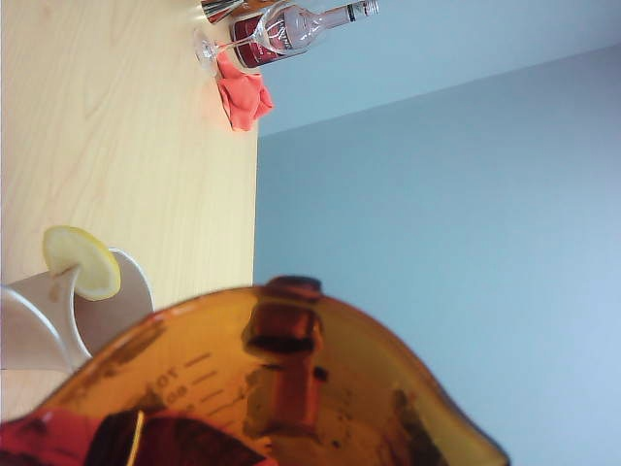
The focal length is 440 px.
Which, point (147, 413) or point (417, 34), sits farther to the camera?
point (417, 34)

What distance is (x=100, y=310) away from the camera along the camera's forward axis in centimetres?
31.2

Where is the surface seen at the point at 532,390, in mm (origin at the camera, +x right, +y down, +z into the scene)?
(750, 552, 1539)

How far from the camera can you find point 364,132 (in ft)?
7.890

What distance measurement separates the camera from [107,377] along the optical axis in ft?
0.250

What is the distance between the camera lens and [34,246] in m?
0.338

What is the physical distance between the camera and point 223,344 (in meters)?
0.086

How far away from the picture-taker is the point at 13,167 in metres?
0.333

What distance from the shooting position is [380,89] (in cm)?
236.2

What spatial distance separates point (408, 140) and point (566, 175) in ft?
2.441

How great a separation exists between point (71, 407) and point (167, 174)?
1.644 ft

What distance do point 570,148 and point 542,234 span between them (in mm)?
456

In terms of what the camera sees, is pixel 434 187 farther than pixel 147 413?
Yes

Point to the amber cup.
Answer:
(291, 379)

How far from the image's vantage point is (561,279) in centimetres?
169.7

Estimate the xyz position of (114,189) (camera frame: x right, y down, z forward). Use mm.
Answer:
(-200, -42, 442)

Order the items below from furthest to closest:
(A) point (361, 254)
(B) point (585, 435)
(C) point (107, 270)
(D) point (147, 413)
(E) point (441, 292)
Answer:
(A) point (361, 254)
(E) point (441, 292)
(B) point (585, 435)
(C) point (107, 270)
(D) point (147, 413)
